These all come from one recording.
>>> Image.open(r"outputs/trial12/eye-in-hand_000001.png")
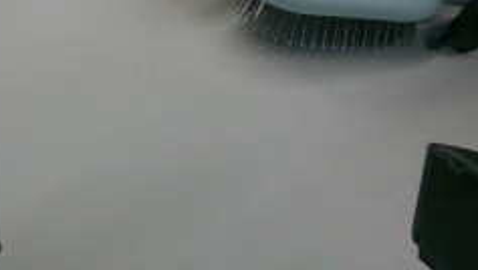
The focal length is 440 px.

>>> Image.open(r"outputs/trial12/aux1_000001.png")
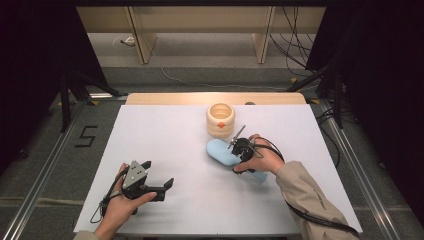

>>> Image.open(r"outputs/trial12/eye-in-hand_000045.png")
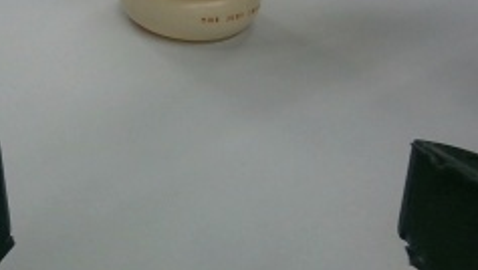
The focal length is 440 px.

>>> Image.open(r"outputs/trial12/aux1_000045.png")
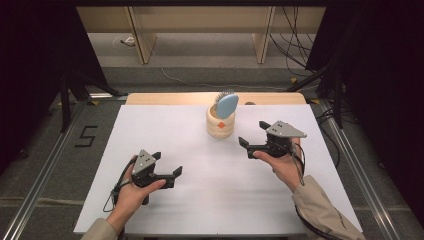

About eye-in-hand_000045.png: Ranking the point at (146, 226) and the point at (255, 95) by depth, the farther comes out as the point at (255, 95).
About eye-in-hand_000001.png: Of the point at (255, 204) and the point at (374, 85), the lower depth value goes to the point at (255, 204).
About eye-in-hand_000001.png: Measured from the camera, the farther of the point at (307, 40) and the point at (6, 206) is the point at (307, 40).
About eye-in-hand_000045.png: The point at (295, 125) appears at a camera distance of 25.2 centimeters.
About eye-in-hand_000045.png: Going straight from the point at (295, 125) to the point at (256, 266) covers 9.6 centimeters.
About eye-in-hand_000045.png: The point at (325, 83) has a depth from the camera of 29.1 centimeters.
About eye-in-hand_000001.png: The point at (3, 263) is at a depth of 14.6 centimeters.
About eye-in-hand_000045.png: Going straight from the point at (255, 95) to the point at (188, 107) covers 4.4 centimeters.
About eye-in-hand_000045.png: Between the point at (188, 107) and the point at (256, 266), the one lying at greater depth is the point at (188, 107).
